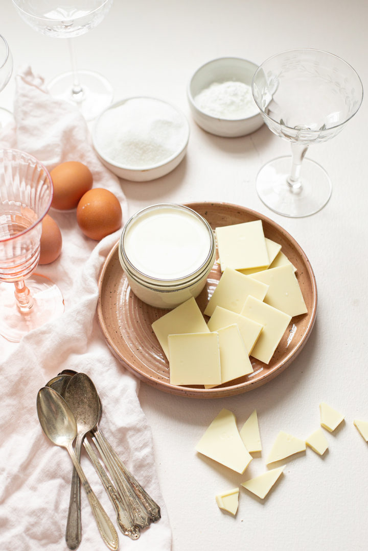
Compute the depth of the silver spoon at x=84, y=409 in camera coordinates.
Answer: The silver spoon at x=84, y=409 lies at roughly 777 mm from the camera.
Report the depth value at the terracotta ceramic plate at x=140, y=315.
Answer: The distance from the camera to the terracotta ceramic plate at x=140, y=315 comes out to 839 mm.
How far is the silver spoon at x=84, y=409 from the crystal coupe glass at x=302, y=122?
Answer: Measured in 3D, the distance from the silver spoon at x=84, y=409 to the crystal coupe glass at x=302, y=122 is 380 mm.
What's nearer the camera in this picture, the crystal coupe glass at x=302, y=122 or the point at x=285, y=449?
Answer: Measured from the camera, the closer of the crystal coupe glass at x=302, y=122 and the point at x=285, y=449 is the point at x=285, y=449.
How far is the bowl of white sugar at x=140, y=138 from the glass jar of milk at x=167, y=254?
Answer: The 3D distance between the bowl of white sugar at x=140, y=138 and the glass jar of milk at x=167, y=254 comes to 181 mm.
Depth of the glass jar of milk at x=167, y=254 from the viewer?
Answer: From the viewpoint of this photo, the glass jar of milk at x=167, y=254 is 806 mm away.
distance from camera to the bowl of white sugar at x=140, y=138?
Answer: The camera is separated from the bowl of white sugar at x=140, y=138 by 926 mm.
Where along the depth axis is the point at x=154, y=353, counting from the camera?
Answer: The estimated depth of the point at x=154, y=353 from the camera is 817 mm.
